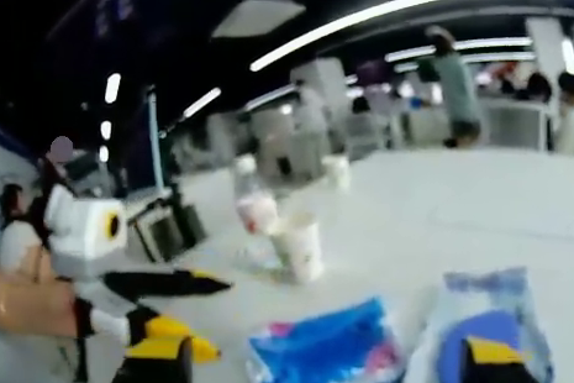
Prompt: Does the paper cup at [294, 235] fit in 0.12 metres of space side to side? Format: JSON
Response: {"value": true}

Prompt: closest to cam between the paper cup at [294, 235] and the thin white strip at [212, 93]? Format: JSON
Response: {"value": "paper cup"}

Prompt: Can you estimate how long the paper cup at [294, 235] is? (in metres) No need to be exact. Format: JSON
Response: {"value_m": 0.1}

